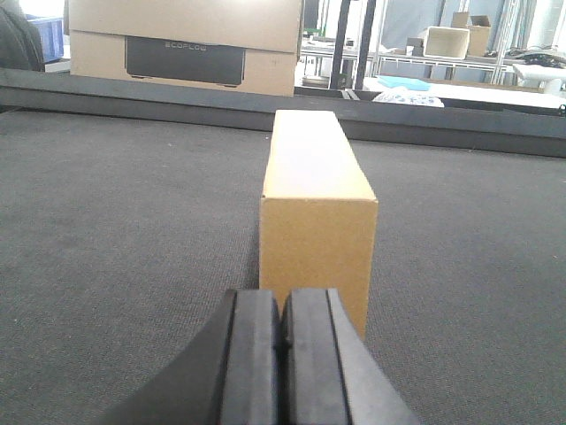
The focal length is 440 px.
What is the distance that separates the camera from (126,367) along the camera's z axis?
0.297m

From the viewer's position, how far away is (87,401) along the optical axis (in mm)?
269

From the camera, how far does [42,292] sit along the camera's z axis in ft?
1.204

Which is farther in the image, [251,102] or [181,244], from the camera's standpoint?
[251,102]

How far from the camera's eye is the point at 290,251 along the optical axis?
0.231 meters

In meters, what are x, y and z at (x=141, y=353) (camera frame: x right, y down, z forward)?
(-0.093, 0.113, 0.310)

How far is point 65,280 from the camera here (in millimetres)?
386

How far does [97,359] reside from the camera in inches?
11.87

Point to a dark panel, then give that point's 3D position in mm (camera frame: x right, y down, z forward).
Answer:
(184, 49), at (-189, -303, 934)

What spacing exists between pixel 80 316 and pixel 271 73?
711 millimetres

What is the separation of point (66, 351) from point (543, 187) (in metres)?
0.744

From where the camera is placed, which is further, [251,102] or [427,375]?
[251,102]

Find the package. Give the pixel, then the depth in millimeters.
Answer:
[317,204], 209 millimeters

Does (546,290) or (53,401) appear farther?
(546,290)

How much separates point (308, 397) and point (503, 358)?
1.046 ft

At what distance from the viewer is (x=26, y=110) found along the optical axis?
0.973 meters

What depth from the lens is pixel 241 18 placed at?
907 mm

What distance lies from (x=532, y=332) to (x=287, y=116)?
27.9 cm

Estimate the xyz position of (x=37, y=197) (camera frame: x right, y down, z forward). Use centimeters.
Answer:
(-29.0, 0.7, 54.4)
